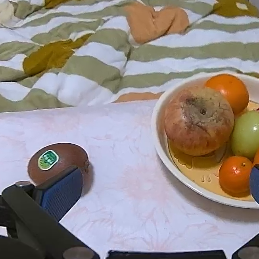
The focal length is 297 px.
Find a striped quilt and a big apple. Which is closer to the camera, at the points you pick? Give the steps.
Striped quilt: pixel (87, 48), depth ≈ 72.3 cm
Big apple: pixel (198, 121), depth ≈ 27.8 cm
Comparison: 27.8 < 72.3
Answer: big apple
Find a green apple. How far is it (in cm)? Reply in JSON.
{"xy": [254, 134], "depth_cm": 28.8}
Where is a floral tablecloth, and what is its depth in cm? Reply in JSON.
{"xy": [127, 199], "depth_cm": 27.8}
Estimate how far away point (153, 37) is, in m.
0.874
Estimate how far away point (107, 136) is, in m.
0.337
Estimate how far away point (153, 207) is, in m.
0.274
